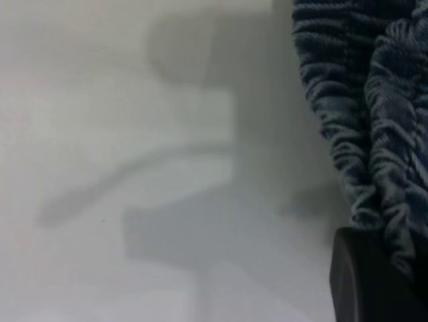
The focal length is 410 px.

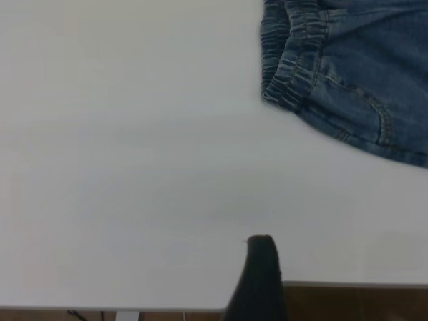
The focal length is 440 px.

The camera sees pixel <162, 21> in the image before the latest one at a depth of 15.7 centimeters.
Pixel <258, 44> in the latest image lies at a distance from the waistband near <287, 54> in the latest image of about 5.9 centimeters.
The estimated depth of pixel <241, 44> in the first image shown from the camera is 15.7 centimeters.
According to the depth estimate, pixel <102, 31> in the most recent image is 55.0 centimeters from the camera.
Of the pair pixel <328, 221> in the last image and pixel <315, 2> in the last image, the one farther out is pixel <315, 2> in the last image.
